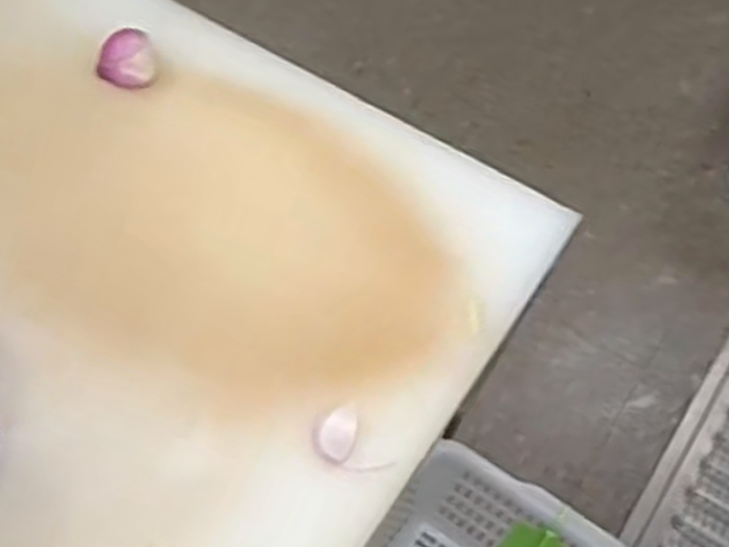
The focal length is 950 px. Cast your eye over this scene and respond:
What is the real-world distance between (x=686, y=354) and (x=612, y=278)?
0.167 metres

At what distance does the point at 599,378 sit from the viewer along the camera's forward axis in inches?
62.75

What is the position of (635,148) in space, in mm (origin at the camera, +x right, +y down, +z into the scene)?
(475, -220, 1828)

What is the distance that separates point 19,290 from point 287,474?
240 millimetres

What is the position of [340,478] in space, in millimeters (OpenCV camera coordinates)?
(-17, 139, 640)

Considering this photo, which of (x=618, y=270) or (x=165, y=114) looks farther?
(x=618, y=270)

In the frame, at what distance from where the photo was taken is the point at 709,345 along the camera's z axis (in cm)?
164.7

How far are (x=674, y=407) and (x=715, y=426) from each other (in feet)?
0.209

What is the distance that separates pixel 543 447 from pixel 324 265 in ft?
2.857

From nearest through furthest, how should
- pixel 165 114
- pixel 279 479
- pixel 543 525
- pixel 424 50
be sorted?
pixel 279 479 → pixel 165 114 → pixel 543 525 → pixel 424 50

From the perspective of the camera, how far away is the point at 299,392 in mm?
667

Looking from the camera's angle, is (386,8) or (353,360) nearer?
(353,360)

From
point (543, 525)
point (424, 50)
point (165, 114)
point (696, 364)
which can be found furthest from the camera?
point (424, 50)

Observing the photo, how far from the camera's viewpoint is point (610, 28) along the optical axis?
2.015m

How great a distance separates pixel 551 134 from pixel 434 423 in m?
1.233

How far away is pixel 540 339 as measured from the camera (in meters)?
1.585

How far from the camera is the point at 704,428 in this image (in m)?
1.572

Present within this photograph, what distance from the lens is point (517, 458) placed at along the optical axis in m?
1.487

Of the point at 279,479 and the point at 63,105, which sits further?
the point at 63,105

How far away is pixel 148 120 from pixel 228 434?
29.4 centimetres

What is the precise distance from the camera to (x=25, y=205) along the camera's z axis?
724 millimetres

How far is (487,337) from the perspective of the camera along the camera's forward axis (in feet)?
2.338

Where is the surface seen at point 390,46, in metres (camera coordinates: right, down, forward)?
(0.041, -0.432, 1.876)
